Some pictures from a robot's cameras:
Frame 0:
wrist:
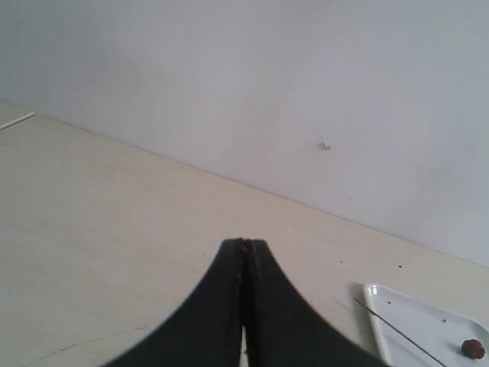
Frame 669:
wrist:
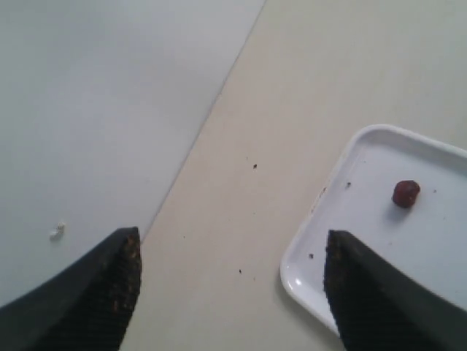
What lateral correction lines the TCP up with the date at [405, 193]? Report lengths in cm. right: 14.9 cm
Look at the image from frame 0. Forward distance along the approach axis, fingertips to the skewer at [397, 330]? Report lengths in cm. 27.3 cm
